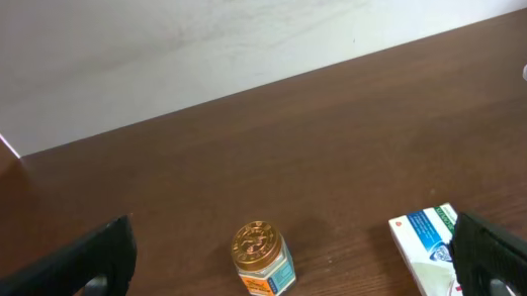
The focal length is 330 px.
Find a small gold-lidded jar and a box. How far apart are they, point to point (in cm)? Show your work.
Small gold-lidded jar: at (262, 260), depth ≈ 23.5 cm
Box: at (422, 229), depth ≈ 24.6 cm
Offset in the image plane ≈ 12.0 cm
Depth offset = 24.6 − 23.5 = 1.1 cm
Distance = √(offset in the image plane² + depth offset²) = √(12.0² + 1.1²) = 12.1 cm
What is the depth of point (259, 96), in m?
0.59
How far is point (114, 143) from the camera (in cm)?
58.4
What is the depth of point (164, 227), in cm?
36.3
